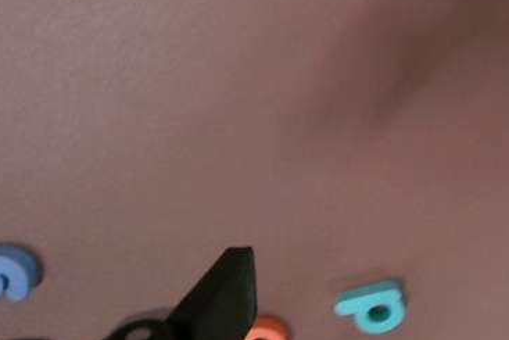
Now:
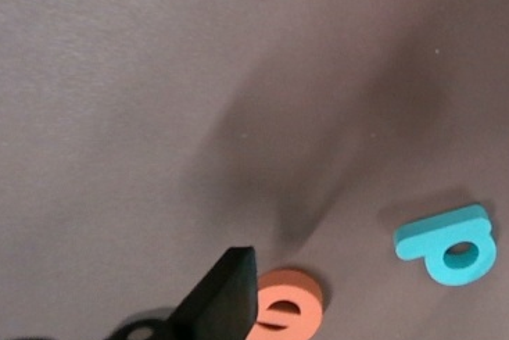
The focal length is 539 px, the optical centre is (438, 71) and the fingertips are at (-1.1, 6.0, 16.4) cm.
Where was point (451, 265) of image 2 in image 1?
[372, 320]
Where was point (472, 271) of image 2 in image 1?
[386, 324]
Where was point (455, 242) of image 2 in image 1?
[376, 304]
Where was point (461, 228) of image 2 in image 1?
[380, 295]
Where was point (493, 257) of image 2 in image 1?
[401, 315]
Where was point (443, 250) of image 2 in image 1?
[367, 309]
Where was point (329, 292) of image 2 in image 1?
[291, 333]
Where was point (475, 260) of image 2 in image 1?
[388, 317]
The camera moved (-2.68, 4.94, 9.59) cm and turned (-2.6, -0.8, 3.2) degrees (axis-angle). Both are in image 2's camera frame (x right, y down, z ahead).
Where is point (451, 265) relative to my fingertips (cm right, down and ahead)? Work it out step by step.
Same point in image 1: (372, 320)
Lens distortion: small
Without the rotation = (372, 320) rotated by (2.6, 0.8, -3.2) degrees = (394, 294)
Disparity in x = 394 - 451 = -57 px
Pixels from centre = 394 - 438 = -44 px
Depth = (focal length * move right - pixels from centre * move ahead) / disparity = (539 * (-2.68) - (-44) * 9.59) / (-57) = (-1444.52 - (-421.96)) / (-57) = -1022.56 / (-57) = 17.9 cm
Right of the camera = (x - centre x) * depth / focal length = (451 - 438) * 17.9 / 539 = 0.4 cm
Down from the camera = (y - centre y) * depth / focal length = (265 - 71) * 17.9 / 539 = 6.4 cm
From the fingertips = (right, down, depth) - fingertips = (0.4, 6.4, 17.9) - (-1.1, 6.0, 16.4) = (1.5, 0.4, 1.5) cm
Between the fingers? maybe
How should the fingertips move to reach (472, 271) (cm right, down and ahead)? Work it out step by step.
Same point in image 1: (386, 324)
Lens distortion: small
Without the rotation = (386, 324) rotated by (2.6, 0.8, -3.2) degrees = (408, 297)
Disparity in x = 408 - 472 = -64 px
Pixels from centre = 408 - 438 = -30 px
Depth = (focal length * move right - pixels from centre * move ahead) / disparity = (539 * (-2.68) - (-30) * 9.59) / (-64) = (-1444.52 - (-287.7)) / (-64) = -1156.82 / (-64) = 18.1 cm
Right of the camera = (x - centre x) * depth / focal length = (472 - 438) * 18.1 / 539 = 1.1 cm
Down from the camera = (y - centre y) * depth / focal length = (271 - 71) * 18.1 / 539 = 6.7 cm
From the fingertips = (right, down, depth) - fingertips = (1.1, 6.7, 18.1) - (-1.1, 6.0, 16.4) = (2.2, 0.7, 1.7) cm
Between the fingers? no
